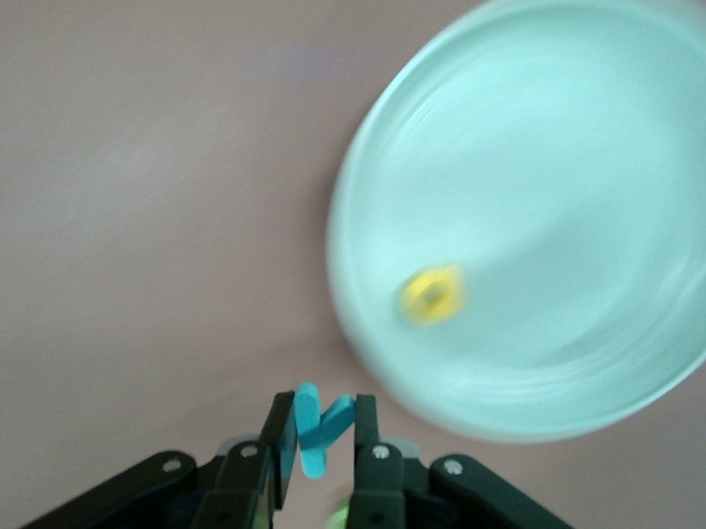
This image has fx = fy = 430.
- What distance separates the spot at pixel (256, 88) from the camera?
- around 0.190m
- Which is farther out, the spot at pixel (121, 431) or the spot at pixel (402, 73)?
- the spot at pixel (121, 431)
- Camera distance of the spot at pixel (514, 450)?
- around 0.241m
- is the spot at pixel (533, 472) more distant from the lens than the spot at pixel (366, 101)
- yep
